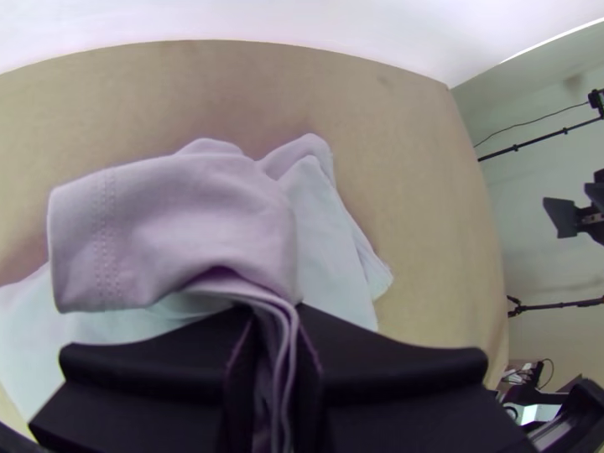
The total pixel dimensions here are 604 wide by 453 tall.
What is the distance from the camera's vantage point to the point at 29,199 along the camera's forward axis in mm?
139

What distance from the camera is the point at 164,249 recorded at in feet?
0.27

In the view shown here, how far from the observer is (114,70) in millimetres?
187

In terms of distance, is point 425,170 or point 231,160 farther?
point 425,170

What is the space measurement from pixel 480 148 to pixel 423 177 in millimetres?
1252

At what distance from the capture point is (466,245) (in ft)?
1.52

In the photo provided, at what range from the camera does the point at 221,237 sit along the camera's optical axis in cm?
9.3

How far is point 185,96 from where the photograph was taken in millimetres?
223

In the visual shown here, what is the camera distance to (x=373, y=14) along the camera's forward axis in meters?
0.32

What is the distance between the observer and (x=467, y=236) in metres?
0.47

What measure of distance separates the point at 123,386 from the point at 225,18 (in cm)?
33.0

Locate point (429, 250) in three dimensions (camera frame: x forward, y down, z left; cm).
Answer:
(38.9, 3.4, -18.5)

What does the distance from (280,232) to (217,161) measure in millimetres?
34

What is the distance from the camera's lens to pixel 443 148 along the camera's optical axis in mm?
475

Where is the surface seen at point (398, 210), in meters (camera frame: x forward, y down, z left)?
(0.358, -0.020, -0.124)

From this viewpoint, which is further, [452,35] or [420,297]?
[452,35]

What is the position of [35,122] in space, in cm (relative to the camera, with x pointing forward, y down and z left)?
(14.4, -8.5, 20.7)

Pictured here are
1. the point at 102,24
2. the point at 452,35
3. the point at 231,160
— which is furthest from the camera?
the point at 452,35

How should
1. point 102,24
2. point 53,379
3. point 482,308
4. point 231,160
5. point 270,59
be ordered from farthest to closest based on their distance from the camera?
point 482,308
point 270,59
point 102,24
point 53,379
point 231,160

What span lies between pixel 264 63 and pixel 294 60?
0.145ft

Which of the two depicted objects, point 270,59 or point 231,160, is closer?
point 231,160

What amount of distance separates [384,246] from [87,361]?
324mm

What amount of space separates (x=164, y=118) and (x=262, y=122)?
0.310 ft
